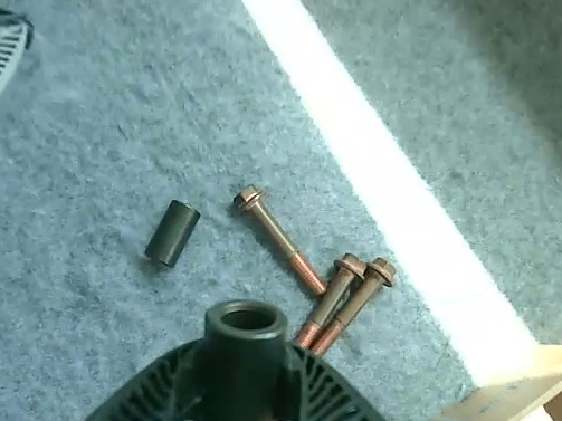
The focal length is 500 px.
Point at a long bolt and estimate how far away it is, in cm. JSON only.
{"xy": [249, 202], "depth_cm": 27.9}
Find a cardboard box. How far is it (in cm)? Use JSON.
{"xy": [560, 390], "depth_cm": 26.0}
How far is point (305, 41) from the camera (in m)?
0.31
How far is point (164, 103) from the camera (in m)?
0.29
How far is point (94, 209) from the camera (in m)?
0.28
